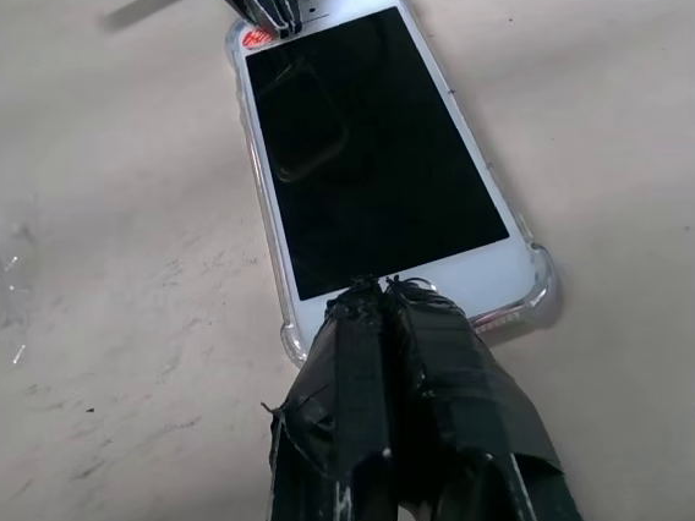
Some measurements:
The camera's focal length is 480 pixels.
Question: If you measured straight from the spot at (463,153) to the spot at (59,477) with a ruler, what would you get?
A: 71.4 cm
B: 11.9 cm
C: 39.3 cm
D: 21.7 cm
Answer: B

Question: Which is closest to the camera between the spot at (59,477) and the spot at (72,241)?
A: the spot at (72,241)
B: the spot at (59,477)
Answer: B

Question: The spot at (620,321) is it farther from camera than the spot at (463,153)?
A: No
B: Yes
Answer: A

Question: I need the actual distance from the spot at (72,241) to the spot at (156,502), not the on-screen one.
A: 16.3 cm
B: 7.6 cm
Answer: B

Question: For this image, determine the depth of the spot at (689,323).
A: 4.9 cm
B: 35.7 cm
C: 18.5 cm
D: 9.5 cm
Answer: D

